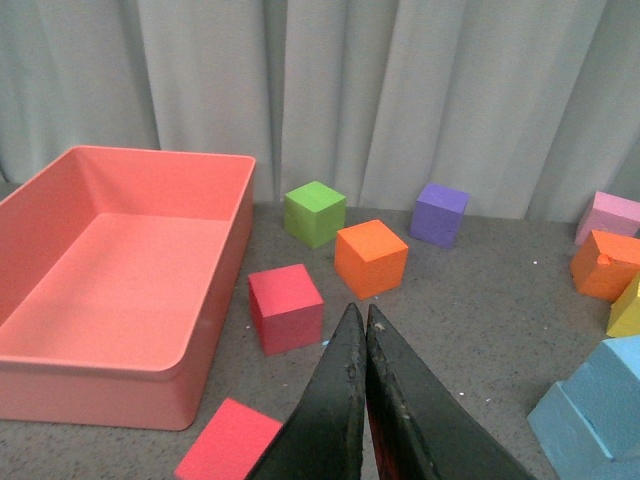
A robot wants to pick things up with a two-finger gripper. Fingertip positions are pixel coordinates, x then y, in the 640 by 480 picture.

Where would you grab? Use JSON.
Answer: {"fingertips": [[246, 328], [329, 315]]}

